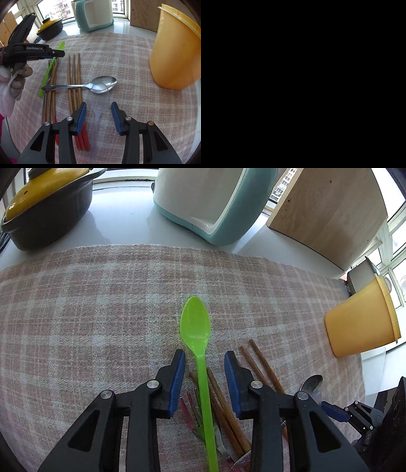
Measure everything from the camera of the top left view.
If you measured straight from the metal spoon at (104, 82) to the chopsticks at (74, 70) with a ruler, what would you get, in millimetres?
79 mm or so.

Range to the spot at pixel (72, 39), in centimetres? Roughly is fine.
Depth: 24 cm.

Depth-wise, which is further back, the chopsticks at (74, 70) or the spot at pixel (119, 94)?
the chopsticks at (74, 70)

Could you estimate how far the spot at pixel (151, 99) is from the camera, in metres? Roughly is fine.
Estimated at 0.12 m.

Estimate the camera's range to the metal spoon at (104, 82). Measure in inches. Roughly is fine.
Looks like 5 in.

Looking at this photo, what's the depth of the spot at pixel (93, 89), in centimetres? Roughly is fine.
Estimated at 13 cm.

